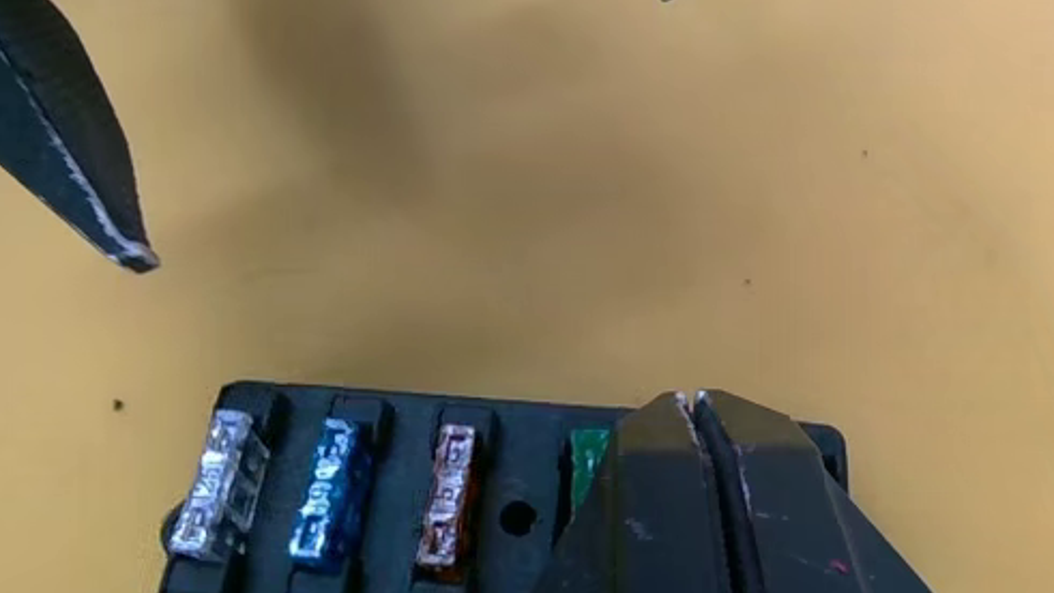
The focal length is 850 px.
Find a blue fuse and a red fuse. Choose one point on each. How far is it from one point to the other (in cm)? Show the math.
Blue fuse: at (325, 536), depth ≈ 11.1 cm
Red fuse: at (443, 546), depth ≈ 11.2 cm
Gap in the image plane ≈ 1.5 cm
Depth gap = 11.2 - 11.1 = 0.1 cm
Distance = √(gap in the image plane² + depth gap²) = √(1.5² + 0.1²) = 1.5 cm
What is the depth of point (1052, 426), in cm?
14.4
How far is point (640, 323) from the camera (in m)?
0.153
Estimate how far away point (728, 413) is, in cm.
8.9
